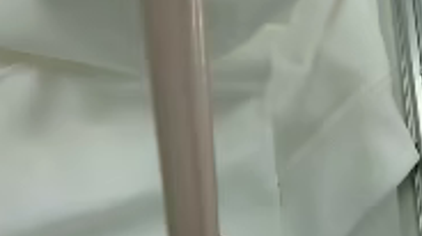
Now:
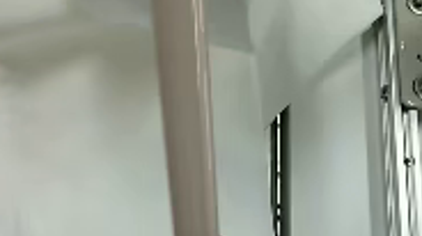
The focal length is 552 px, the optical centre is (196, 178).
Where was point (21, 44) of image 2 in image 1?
out of view
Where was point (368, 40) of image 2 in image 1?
[404, 189]
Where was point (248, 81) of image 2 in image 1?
out of view
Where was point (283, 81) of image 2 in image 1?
out of view
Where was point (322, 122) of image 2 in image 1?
out of view
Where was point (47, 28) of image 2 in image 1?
[60, 219]
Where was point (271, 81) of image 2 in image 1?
out of view
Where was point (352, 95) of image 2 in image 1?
out of view
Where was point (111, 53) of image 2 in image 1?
out of view
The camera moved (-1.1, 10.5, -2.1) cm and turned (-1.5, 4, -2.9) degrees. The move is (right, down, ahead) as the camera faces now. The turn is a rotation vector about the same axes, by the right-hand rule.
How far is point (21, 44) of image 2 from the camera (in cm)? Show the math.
In image 1: out of view, so can't triangulate
Depth: about 33.9 cm
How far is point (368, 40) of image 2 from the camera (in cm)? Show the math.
In image 1: (404, 189)
Lens distortion: small
Corrected for the turn = (404, 189) rotated by (1.5, -4, 2.9) degrees = (361, 184)
Disparity in y = 184 - 40 = 144 px
Pixels from centre = 184 - 178 = 6 px
Depth = (focal length * move down - pixels from centre * move ahead) / disparity = (552 * 10.5 - 6 * (-2.1)) / 144 = (5796 - (-12.6)) / 144 = 5808.6 / 144 = 40.3 cm
